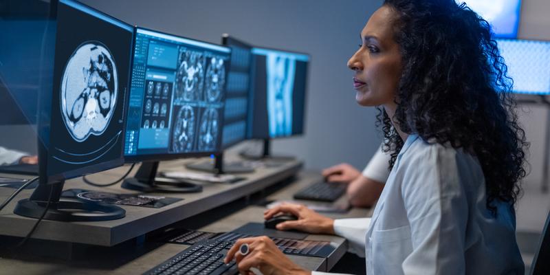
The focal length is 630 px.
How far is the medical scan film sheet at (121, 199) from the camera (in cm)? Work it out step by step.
Opposite edges: (61, 193), (172, 203)
Actual span ≈ 28.9 cm
Span in the image = √((172 - 61)² + (203 - 193)²) = 111 px
Distance = focal length · actual span / span in the image = 630 · 28.9 / 111 = 164.0 cm
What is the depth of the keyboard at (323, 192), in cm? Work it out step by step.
Opposite edges: (293, 197), (346, 185)
Actual span ≈ 22.4 cm
Span in the image = √((346 - 293)² + (197 - 185)²) = 54 px
Distance = focal length · actual span / span in the image = 630 · 22.4 / 54 = 261.3 cm
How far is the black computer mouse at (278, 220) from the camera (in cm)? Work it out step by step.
Opposite edges: (264, 227), (293, 215)
Actual span ≈ 9.3 cm
Span in the image = √((293 - 264)² + (227 - 215)²) = 31 px
Distance = focal length · actual span / span in the image = 630 · 9.3 / 31 = 189.0 cm
